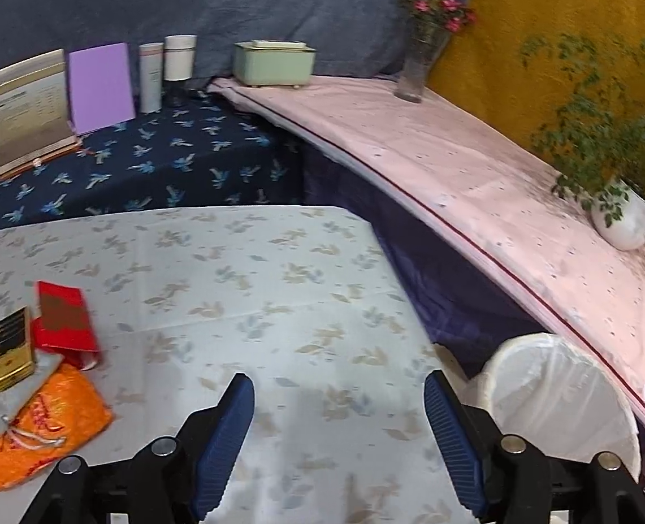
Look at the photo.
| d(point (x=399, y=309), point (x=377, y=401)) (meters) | 0.118 |
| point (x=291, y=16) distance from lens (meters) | 0.837 |
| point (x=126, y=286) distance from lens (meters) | 0.327 |
